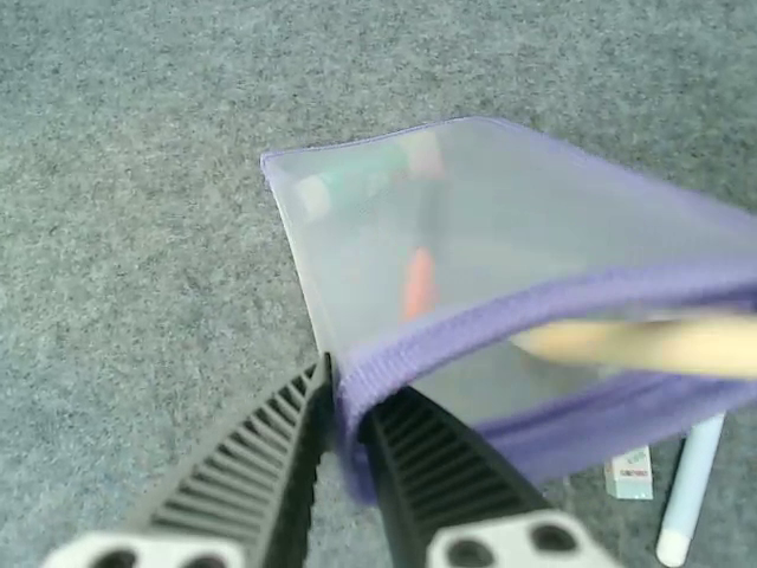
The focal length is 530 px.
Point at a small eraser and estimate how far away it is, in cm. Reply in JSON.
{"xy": [629, 473], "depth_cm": 24.3}
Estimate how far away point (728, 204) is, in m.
0.280
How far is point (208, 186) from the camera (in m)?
0.298
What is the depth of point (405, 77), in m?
0.308
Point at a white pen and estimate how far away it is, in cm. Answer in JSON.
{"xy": [692, 492], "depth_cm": 24.6}
